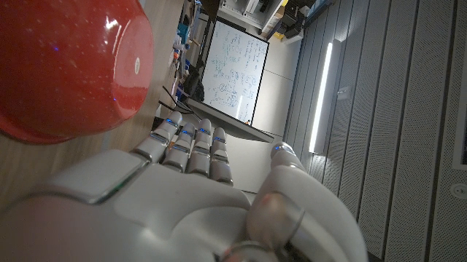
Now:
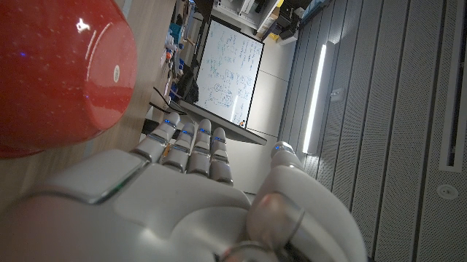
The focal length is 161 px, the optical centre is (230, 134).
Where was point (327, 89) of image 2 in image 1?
[333, 87]
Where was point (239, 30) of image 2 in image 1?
[244, 30]
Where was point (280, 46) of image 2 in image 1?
[285, 46]
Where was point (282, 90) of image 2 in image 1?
[287, 89]
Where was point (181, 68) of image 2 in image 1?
[187, 68]
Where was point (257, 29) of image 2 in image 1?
[262, 28]
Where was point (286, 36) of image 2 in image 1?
[291, 35]
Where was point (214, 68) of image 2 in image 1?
[219, 68]
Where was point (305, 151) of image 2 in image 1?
[311, 150]
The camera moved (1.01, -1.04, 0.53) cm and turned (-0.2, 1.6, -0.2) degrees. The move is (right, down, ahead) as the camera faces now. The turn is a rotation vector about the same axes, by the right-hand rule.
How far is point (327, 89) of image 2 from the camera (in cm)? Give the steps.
Same point in image 1: (333, 87)
Lens distortion: small
Without the rotation = (333, 87) rotated by (0.2, -1.6, 0.2) degrees = (327, 88)
Disparity in y = 88 - 89 = -1 px, too small to triangulate
Depth ≈ 182.3 cm
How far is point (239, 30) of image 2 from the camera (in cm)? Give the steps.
Same point in image 1: (244, 30)
Lens distortion: small, but non-square pixels can throw off triangulation
Depth ≈ 211.3 cm
